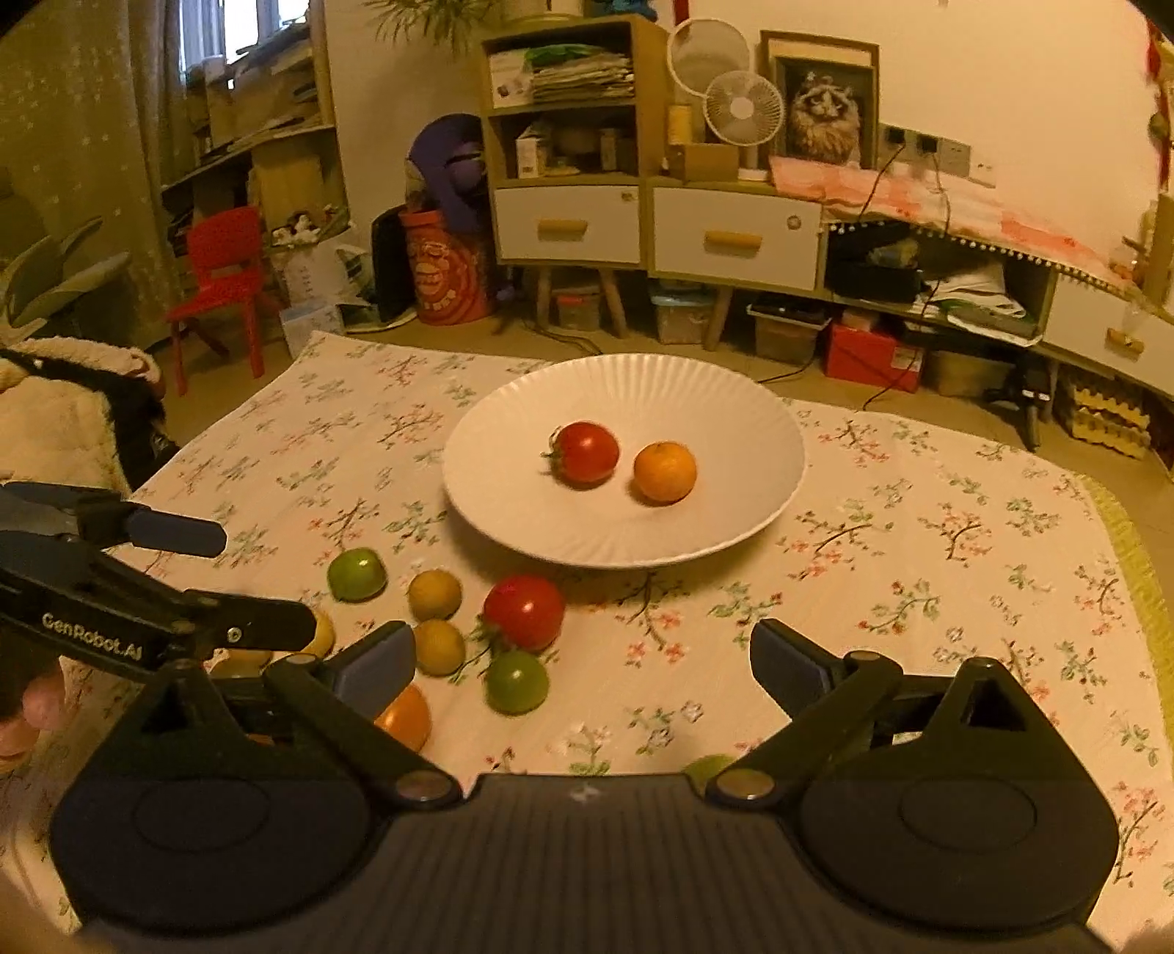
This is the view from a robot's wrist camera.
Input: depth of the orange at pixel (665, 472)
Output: 0.308 meters.
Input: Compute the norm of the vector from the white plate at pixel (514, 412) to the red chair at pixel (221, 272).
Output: 1.691 meters.
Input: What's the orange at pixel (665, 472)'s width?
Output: 0.038 meters.
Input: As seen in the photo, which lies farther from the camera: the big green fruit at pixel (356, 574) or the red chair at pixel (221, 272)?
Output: The red chair.
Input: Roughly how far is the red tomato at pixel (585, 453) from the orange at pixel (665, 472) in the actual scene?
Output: 0.049 meters.
